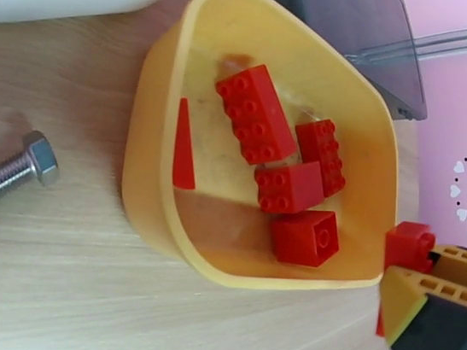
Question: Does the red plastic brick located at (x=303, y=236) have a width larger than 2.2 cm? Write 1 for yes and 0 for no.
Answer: 1

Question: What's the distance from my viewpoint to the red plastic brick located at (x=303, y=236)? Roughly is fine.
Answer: 10 in.

